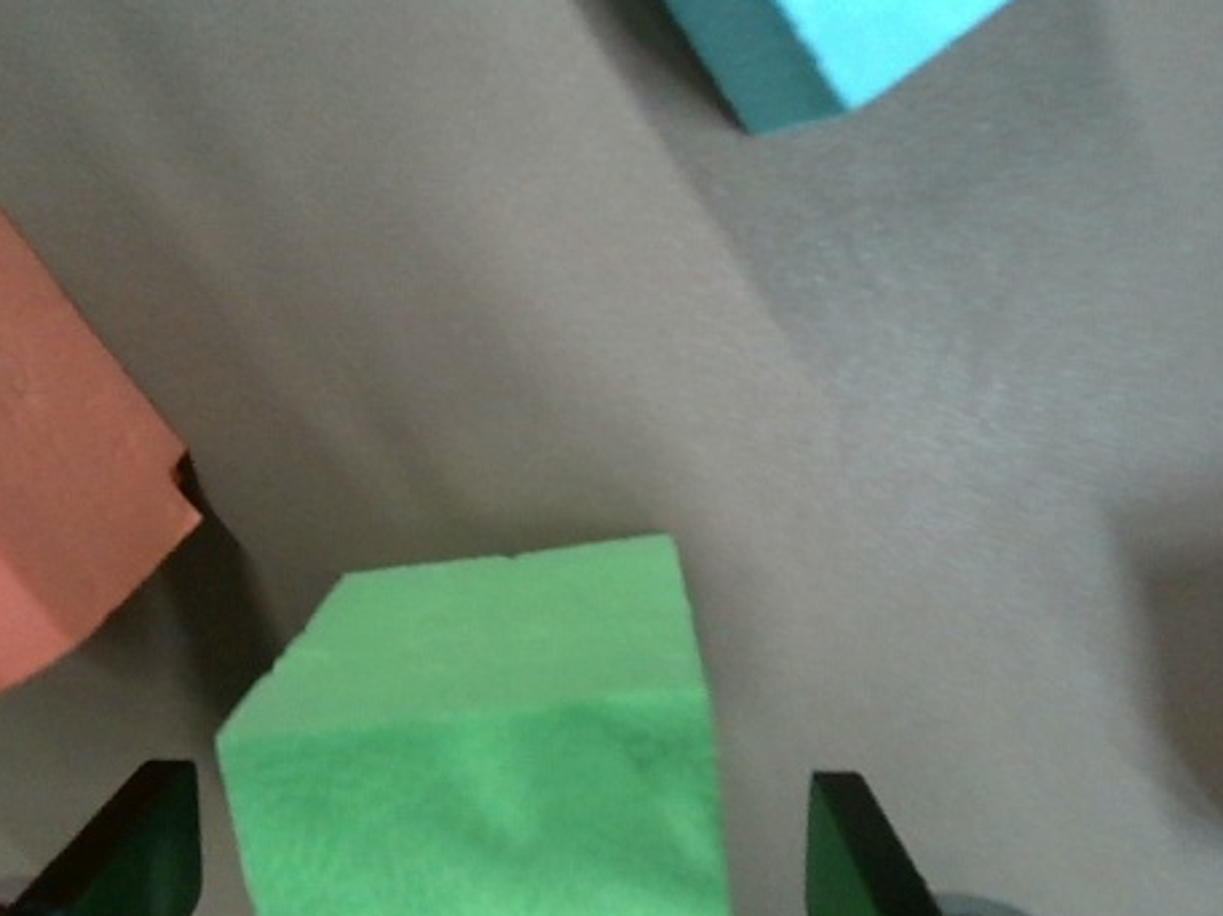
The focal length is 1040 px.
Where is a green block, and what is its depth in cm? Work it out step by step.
Pixel: (469, 770)
Opposite edges: (242, 856), (718, 797)
Apparent size = sqrt((718 - 242)^2 + (856 - 797)^2) = 480 px
Physical size: about 5.5 cm
Distance = focal length * physical size / apparent size = 1040 * 5.5 / 480 = 11.9 cm
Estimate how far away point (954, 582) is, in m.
0.181
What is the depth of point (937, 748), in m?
0.188
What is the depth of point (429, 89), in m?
0.163
